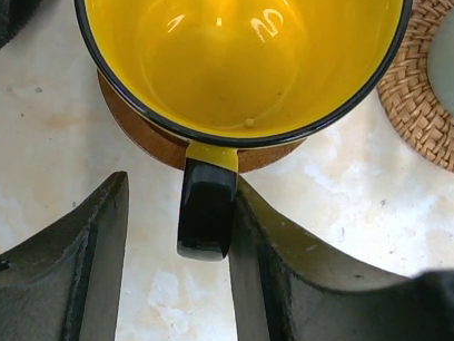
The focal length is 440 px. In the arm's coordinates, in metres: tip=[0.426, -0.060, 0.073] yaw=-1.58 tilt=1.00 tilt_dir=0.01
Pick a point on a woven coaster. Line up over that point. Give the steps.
Woven coaster: pixel (446, 140)
Where the gripper would land: (176, 186)
Offset right in the image ≈ 0.120 m
Offset up in the image ≈ 0.020 m
Image right, in the arm's axes = (cos(yaw), sin(yaw)) = (cos(-1.58), sin(-1.58)) = (-0.009, -1.000)
Image up, in the arm's axes = (-sin(yaw), cos(yaw)) = (1.000, -0.009)
Move = offset right · image right + offset up · image up = 0.120 · (-0.009, -1.000) + 0.020 · (1.000, -0.009) = (0.019, -0.120) m
Target = tip + move = (0.426, -0.060) + (0.019, -0.120) = (0.445, -0.180) m
Distance to move = √(0.019² + (-0.120)²) = 0.121 m
Lined up to begin with (within 0.02 m)? 0.121 ≥ 0.02, so no
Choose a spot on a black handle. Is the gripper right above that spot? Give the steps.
Black handle: pixel (206, 218)
Where the gripper would land: (176, 186)
Offset right in the image ≈ 0.010 m
Offset up in the image ≈ -0.009 m
Image right, in the arm's axes = (cos(yaw), sin(yaw)) = (cos(-1.58), sin(-1.58)) = (-0.009, -1.000)
Image up, in the arm's axes = (-sin(yaw), cos(yaw)) = (1.000, -0.009)
Move = offset right · image right + offset up · image up = 0.010 · (-0.009, -1.000) + (-0.009) · (1.000, -0.009) = (-0.009, -0.010) m
Target = tip + move = (0.426, -0.060) + (-0.009, -0.010) = (0.417, -0.070) m
Distance to move = √((-0.009)² + (-0.010)²) = 0.013 m
Lined up (within 0.02 m)? 0.013 < 0.02, so yes
